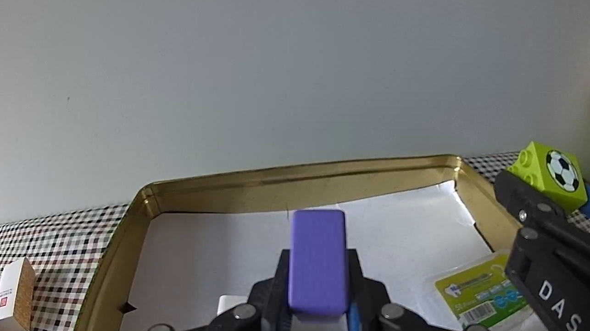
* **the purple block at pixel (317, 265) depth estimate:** 8.5cm
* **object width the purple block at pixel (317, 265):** 1.8cm
